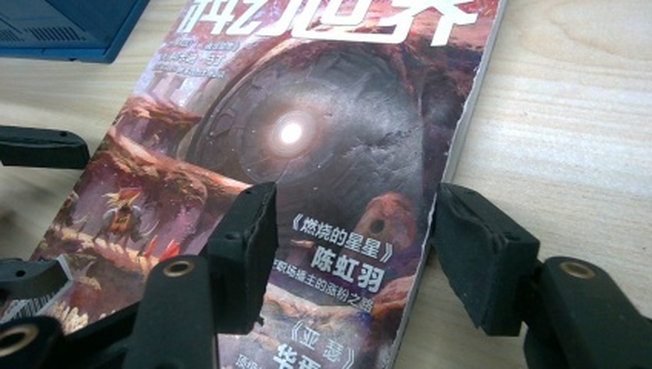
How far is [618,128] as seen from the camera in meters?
0.105

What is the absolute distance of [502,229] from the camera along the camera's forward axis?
6.9 cm

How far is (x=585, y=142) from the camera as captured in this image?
0.107 metres

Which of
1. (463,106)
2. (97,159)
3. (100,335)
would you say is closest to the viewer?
(100,335)

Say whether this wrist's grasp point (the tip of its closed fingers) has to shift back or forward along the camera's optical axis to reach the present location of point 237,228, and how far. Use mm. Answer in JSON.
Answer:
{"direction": "back", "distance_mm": 38}

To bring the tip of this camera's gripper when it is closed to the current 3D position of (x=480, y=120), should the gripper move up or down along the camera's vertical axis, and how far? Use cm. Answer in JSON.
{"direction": "up", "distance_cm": 3.0}

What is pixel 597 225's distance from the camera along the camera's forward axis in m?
0.098

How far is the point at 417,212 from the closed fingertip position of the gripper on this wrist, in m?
0.024

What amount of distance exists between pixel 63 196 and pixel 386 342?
7.65 inches

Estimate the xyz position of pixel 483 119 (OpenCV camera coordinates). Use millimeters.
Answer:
(58, -24, 122)

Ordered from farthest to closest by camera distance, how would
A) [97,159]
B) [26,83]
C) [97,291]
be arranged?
[26,83] > [97,159] > [97,291]

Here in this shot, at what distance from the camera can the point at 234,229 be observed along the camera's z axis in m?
0.073

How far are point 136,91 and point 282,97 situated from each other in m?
0.105

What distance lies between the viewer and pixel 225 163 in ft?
0.510

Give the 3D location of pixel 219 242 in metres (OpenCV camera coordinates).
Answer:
(-0.022, 0.012, 0.070)

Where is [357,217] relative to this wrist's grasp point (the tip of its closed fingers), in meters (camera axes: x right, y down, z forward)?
(0.003, 0.006, 0.011)

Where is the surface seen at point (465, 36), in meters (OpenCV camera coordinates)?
(0.057, -0.060, 0.135)

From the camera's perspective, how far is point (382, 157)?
129 mm

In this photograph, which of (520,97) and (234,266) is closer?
(234,266)

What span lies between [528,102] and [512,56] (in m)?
0.021

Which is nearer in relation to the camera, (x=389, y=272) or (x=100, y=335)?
(x=100, y=335)

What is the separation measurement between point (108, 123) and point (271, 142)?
0.120m

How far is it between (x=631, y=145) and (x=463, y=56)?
2.48 inches

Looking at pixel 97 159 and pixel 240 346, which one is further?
pixel 97 159

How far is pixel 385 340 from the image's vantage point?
104 mm

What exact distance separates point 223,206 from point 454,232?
0.092 m

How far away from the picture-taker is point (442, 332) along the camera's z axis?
0.344 feet
